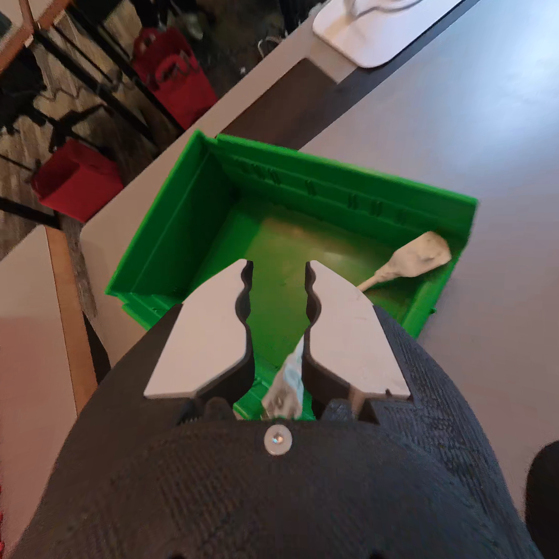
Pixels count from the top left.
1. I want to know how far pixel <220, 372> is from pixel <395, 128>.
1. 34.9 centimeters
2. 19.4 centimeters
1
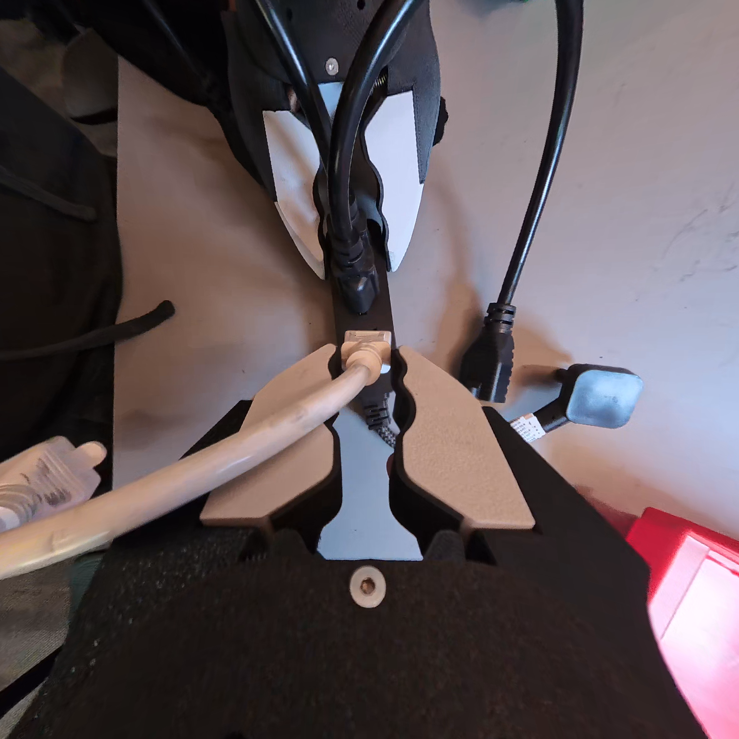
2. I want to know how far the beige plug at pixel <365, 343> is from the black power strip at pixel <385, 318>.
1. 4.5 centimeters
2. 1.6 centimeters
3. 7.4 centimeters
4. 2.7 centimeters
3
